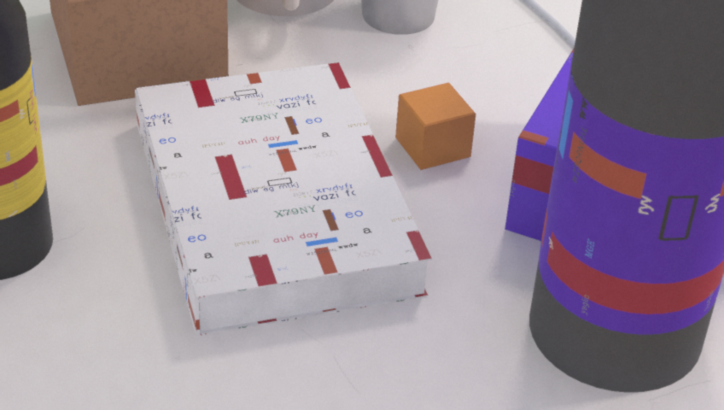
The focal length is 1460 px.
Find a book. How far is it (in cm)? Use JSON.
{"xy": [277, 198], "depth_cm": 76.4}
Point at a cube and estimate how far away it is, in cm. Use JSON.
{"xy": [434, 125], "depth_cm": 81.2}
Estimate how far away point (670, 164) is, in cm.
61.5
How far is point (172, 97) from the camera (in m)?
0.827
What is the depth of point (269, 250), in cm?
73.2
